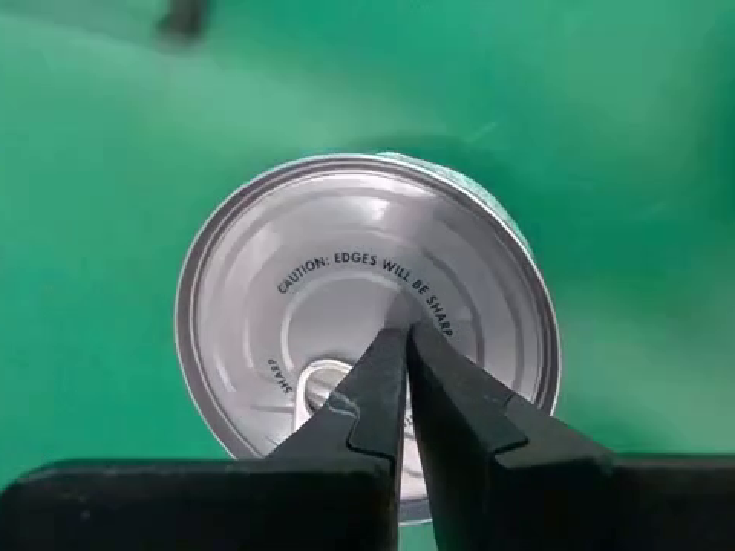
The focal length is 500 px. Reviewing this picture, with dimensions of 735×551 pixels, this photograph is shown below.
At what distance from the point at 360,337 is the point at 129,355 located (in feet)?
0.196

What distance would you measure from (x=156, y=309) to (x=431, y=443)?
7.4 centimetres

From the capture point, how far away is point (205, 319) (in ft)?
0.387

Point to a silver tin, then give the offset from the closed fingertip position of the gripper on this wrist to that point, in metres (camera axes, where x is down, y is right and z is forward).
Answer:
(369, 312), offset (-0.010, -0.011, 0.002)

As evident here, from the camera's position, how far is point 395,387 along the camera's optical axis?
77 mm

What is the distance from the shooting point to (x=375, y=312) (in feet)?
0.365

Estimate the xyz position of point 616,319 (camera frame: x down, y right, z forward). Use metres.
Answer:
(0.010, 0.056, 0.111)

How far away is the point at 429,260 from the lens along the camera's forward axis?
107mm

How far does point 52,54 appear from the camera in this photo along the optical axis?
0.110m

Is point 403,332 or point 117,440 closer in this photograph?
point 403,332

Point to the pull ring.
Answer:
[319, 387]

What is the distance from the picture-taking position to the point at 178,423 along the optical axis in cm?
12.7

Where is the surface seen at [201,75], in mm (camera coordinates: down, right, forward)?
(-43, -36, 108)

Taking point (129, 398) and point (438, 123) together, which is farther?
point (129, 398)

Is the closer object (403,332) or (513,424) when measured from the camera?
(513,424)

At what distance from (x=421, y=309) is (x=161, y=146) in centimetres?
6.9

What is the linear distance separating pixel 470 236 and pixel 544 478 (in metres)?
0.064

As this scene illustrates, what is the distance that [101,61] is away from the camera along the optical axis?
0.109 meters

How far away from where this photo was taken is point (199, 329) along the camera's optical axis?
11.9 centimetres
